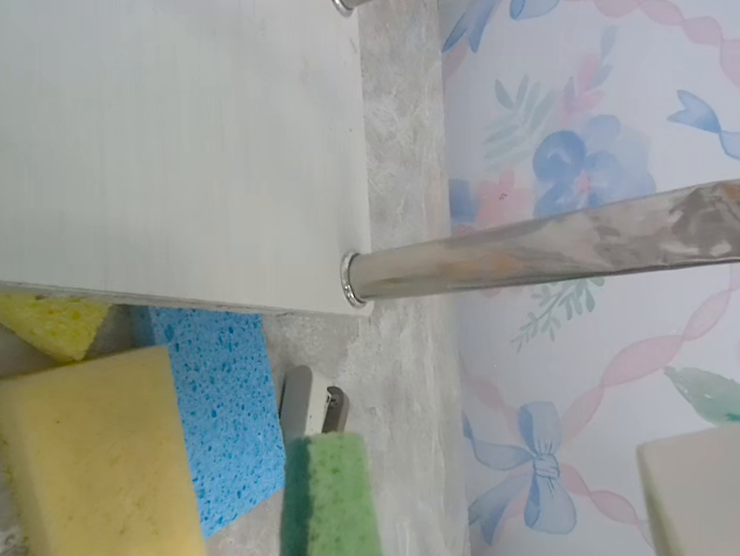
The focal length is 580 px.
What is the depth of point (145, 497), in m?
0.25
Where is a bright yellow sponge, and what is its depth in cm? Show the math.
Position in the image: (88, 428)
Edges: (27, 538), (195, 499)
Span in the image = √((195 − 27)² + (538 − 499)²) = 172 px
Real span ≈ 6.9 cm
Depth = focal length × real span ÷ span in the image = 580 × 6.9 ÷ 172 = 23.3 cm
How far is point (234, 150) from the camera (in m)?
0.25
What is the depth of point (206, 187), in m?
0.24
